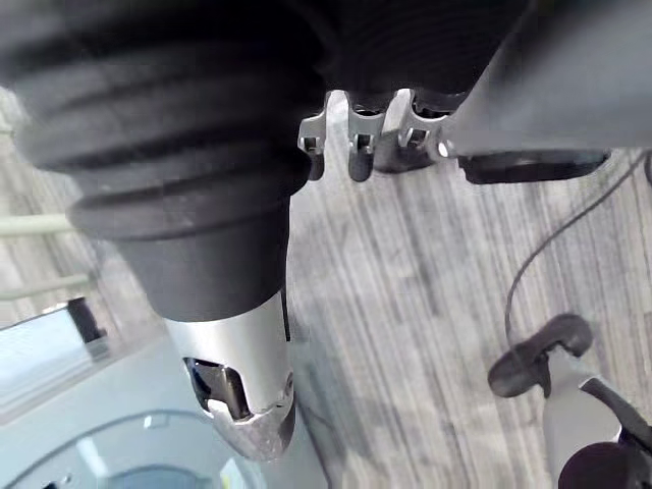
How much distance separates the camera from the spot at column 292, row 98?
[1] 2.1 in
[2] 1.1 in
[1]

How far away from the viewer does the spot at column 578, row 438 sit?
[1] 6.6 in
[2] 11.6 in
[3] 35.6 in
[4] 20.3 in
[2]

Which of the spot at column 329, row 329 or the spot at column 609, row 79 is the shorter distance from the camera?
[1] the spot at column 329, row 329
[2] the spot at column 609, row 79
[2]

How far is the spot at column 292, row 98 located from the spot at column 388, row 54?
0.9 in.

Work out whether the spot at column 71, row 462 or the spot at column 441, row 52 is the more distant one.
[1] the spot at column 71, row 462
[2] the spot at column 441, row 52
[1]

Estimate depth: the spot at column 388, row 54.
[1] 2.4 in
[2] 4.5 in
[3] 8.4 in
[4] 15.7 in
[1]

